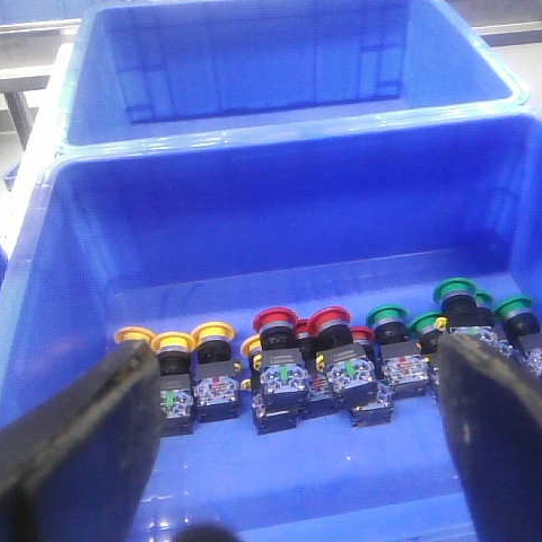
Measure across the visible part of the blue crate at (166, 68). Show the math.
Real size ≈ 43.2 cm
Opposite edges: (67, 77), (502, 62)
Apparent size = √((502 − 67)² + (77 − 62)²) = 435 px
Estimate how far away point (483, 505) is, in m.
0.098
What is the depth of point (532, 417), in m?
0.082
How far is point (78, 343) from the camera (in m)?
0.431
